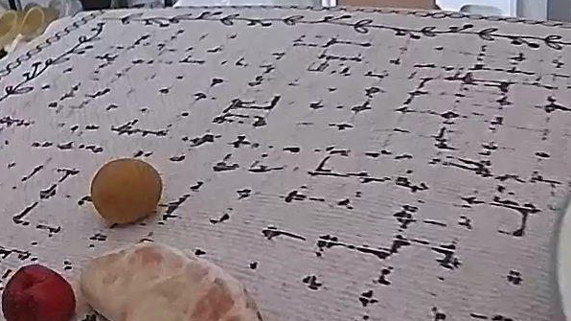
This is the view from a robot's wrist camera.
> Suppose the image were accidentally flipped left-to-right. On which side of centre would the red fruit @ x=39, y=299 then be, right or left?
right
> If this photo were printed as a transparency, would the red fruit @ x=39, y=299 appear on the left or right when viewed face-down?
right
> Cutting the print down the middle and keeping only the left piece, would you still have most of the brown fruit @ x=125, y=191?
yes
